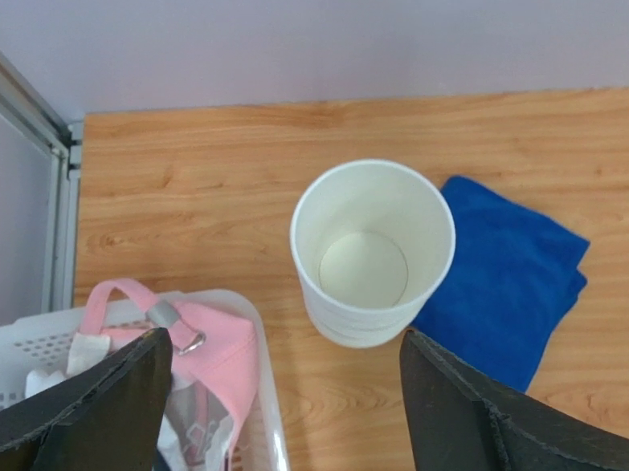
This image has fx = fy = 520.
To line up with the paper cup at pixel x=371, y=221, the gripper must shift right.
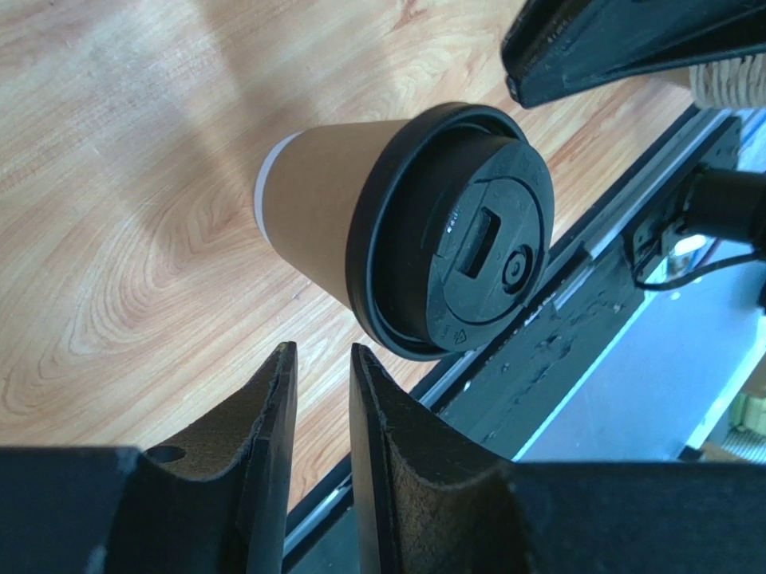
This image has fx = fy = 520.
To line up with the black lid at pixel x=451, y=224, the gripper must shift right.
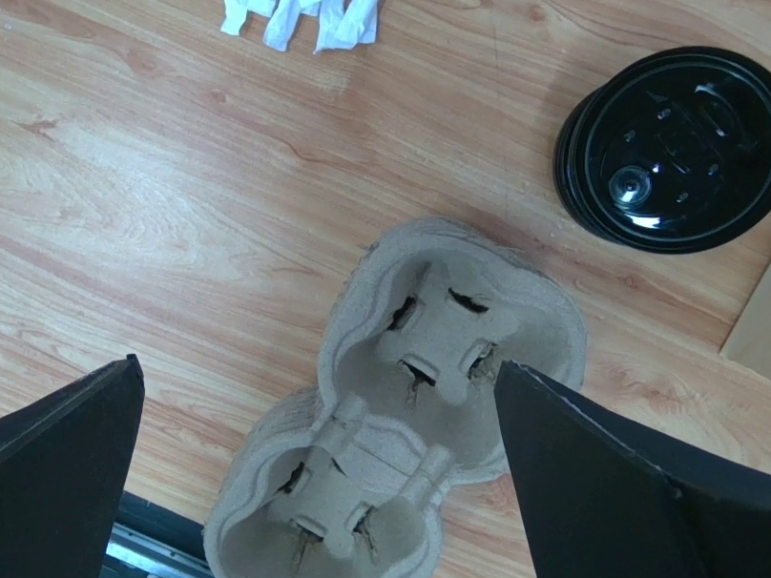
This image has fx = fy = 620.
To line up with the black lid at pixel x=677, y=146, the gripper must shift right.
